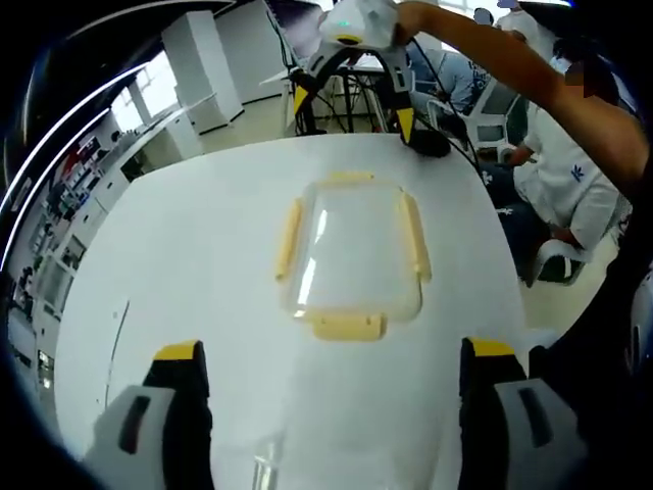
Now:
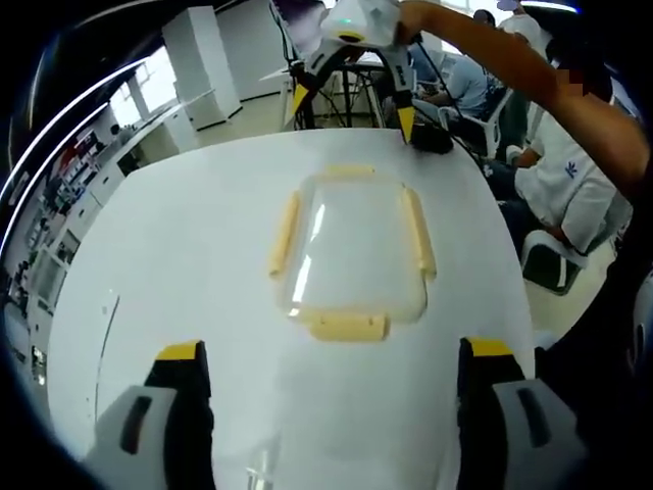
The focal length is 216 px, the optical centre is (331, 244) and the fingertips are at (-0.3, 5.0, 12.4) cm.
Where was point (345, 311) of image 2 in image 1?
[344, 312]
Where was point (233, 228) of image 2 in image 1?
[238, 234]
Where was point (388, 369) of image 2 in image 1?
[385, 365]
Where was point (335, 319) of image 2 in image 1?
[335, 319]
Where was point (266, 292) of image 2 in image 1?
[272, 295]
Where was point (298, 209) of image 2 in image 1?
[300, 216]
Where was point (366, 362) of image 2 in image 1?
[366, 360]
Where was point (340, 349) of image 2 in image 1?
[340, 348]
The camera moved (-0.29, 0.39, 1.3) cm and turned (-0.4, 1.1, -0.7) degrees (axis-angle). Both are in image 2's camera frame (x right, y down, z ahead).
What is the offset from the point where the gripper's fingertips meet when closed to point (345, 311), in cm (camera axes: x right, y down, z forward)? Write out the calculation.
In image 1: (344, 312)
Lens distortion: small
Corrected for the turn = (344, 312) rotated by (0.4, -1.1, 0.7) degrees = (339, 310)
Parallax in x = 339 − 345 = -6 px, too small to triangulate
Depth ≈ 18.5 cm
Right of the camera ≈ 1.2 cm
Down from the camera ≈ 6.0 cm
Offset = (right, down, depth) − fingertips = (1.2, 6.0, 18.5) − (-0.3, 5.0, 12.4) = (1.5, 1.0, 6.1) cm
Is that point where the fingertips would close? no
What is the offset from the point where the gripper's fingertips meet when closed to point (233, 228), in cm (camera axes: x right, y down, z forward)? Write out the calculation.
In image 1: (238, 234)
Lens distortion: small
Corrected for the turn = (238, 234) rotated by (0.4, -1.1, 0.7) degrees = (233, 231)
Parallax in y = 231 − 228 = 3 px, too small to triangulate
Depth ≈ 26.7 cm
Right of the camera ≈ -13.2 cm
Down from the camera ≈ -2.2 cm
Offset = (right, down, depth) − fingertips = (-13.2, -2.2, 26.7) − (-0.3, 5.0, 12.4) = (-12.9, -7.2, 14.3) cm
Is that point where the fingertips would close? no
